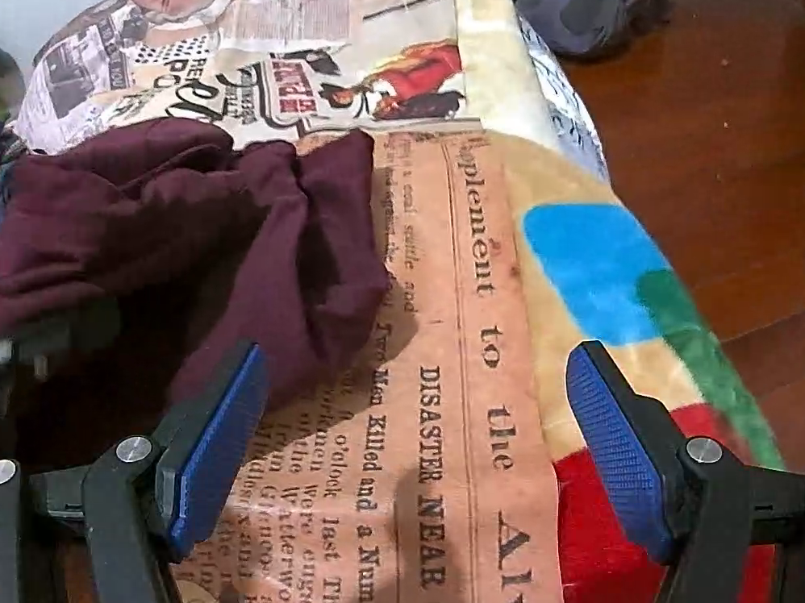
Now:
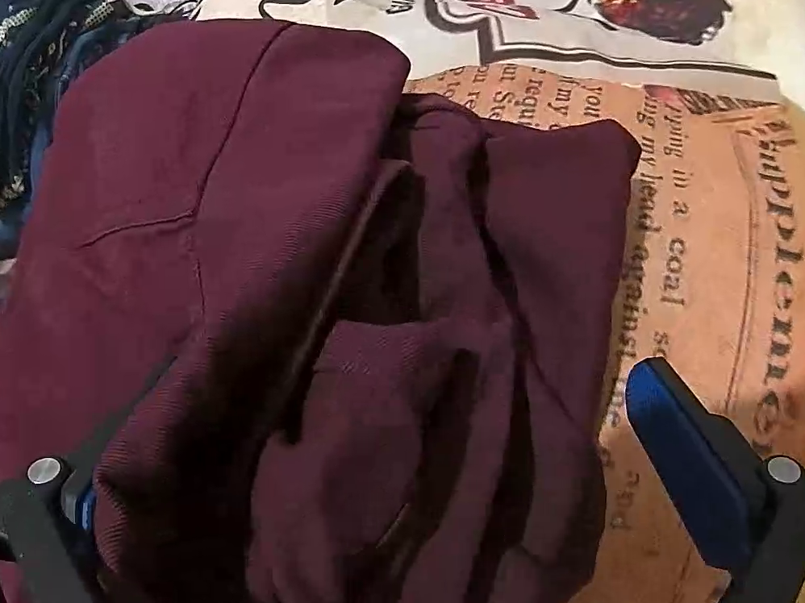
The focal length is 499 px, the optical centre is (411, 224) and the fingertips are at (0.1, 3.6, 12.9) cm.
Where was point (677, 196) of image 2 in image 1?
[406, 170]
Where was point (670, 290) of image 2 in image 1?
[408, 207]
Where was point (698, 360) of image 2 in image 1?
[430, 232]
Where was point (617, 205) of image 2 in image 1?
[369, 169]
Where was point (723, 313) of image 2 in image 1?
[439, 210]
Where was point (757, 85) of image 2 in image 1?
[466, 125]
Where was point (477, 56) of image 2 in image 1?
[297, 136]
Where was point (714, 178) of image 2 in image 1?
[427, 162]
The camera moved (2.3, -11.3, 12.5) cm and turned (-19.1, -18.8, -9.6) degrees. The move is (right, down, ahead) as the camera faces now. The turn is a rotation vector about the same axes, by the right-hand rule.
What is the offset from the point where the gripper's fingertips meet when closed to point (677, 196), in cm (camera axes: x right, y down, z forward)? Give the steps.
In image 1: (406, 170)
Lens distortion: large, but it has little effect on this depth
Without the rotation = (406, 170) rotated by (19.1, 18.8, 9.6) degrees = (611, -6)
Disparity in y = -6 - 196 = -202 px
Pixels from centre = -6 - 224 = -230 px
Depth = (focal length × move down - pixels from centre × move ahead) / disparity = (499 × (-11.3) - (-230) × 12.5) / (-202) = (-5638.7 - (-2875)) / (-202) = -2763.7 / (-202) = 13.7 cm
Right of the camera ≈ 8.1 cm
Down from the camera ≈ -0.9 cm
Offset = (right, down, depth) - fingertips = (8.1, -0.9, 13.7) - (0.1, 3.6, 12.9) = (8.0, -4.5, 0.8) cm
Would the fingertips close on that exact spot? no
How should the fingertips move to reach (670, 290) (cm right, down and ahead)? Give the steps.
In image 1: (408, 207)
Lens distortion: large, but it has little effect on this depth
Without the rotation = (408, 207) rotated by (19.1, 18.8, 9.6) degrees = (603, 40)
Disparity in y = 40 - 290 = -250 px
Pixels from centre = 40 - 224 = -184 px
Depth = (focal length × move down - pixels from centre × move ahead) / disparity = (499 × (-11.3) - (-184) × 12.5) / (-250) = (-5638.7 - (-2300)) / (-250) = -3338.7 / (-250) = 13.4 cm
Right of the camera ≈ 7.7 cm
Down from the camera ≈ 2.0 cm
Offset = (right, down, depth) - fingertips = (7.7, 2.0, 13.4) - (0.1, 3.6, 12.9) = (7.6, -1.6, 0.5) cm
Would the fingertips close on that exact spot? no
